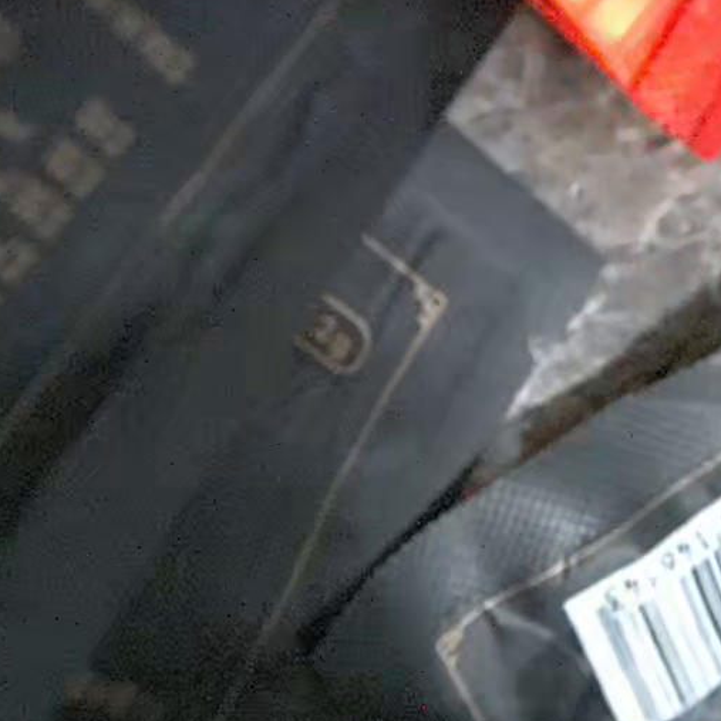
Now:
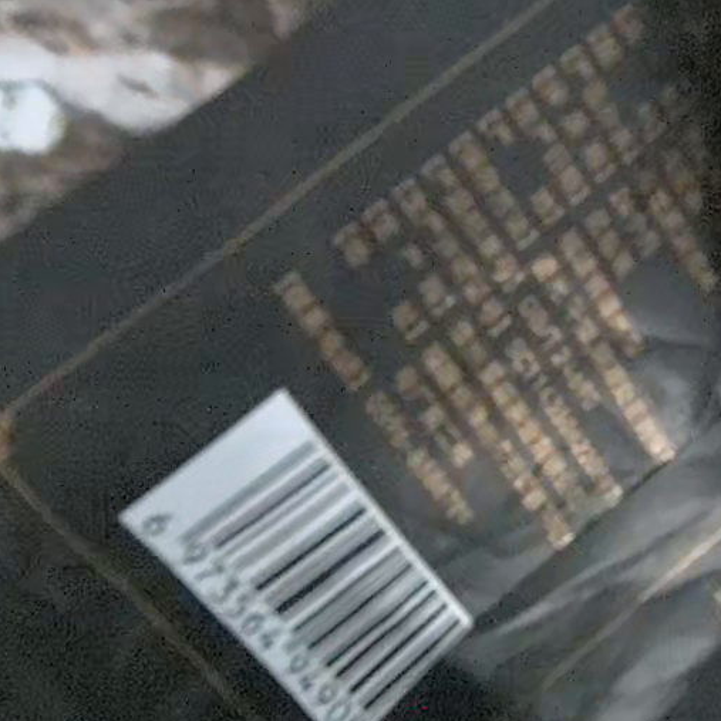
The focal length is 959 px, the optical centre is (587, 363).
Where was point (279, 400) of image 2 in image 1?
out of view
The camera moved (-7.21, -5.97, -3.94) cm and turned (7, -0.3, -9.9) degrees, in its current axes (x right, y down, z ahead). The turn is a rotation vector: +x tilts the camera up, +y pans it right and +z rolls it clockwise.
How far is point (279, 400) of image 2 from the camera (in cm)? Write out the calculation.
Match in image 1: out of view, so can't triangulate
Estimated depth ≈ 7.8 cm
